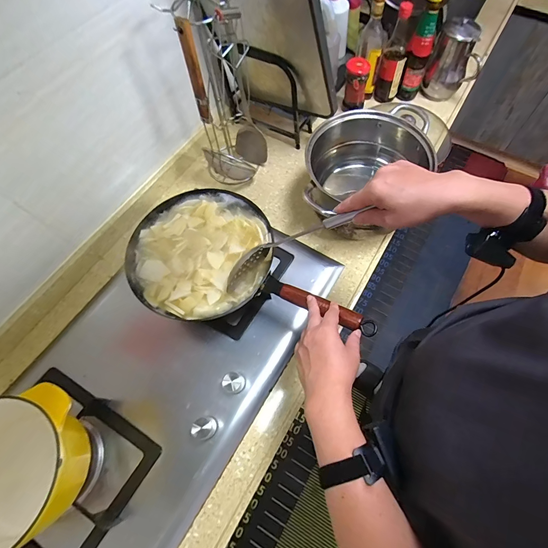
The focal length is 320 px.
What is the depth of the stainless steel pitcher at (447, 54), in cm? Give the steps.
Edges: (468, 17), (440, 101)
Actual span ~ 26.1 cm
Span in the image = sqrt((468 - 440)**2 + (101 - 17)**2) = 89 px
Distance = focal length * actual span / span in the image = 320 * 26.1 / 89 = 93.8 cm
